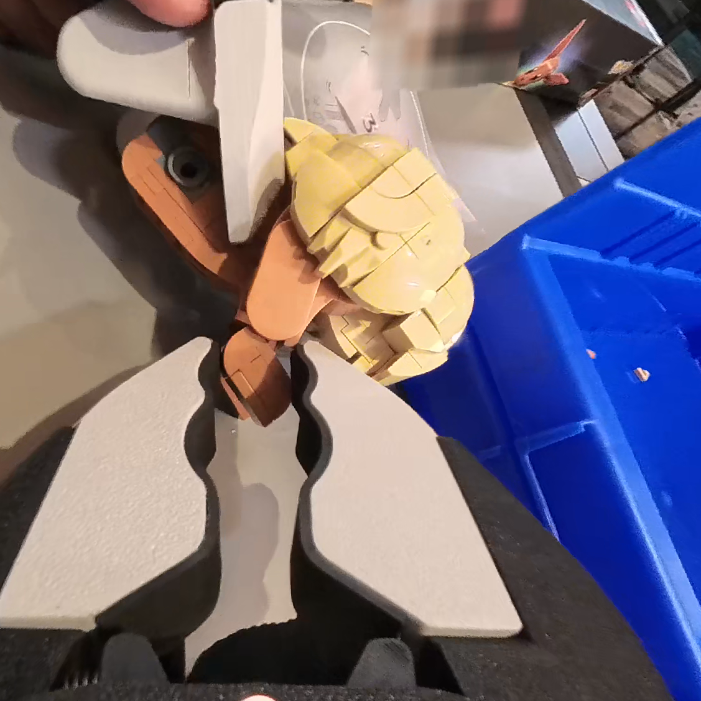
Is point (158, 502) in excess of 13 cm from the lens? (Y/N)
N
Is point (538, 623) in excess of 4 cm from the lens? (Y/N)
Y
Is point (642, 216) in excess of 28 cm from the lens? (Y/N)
N
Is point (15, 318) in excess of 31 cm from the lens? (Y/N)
N
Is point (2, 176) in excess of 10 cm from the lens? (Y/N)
Y
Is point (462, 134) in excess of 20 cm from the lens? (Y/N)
Y
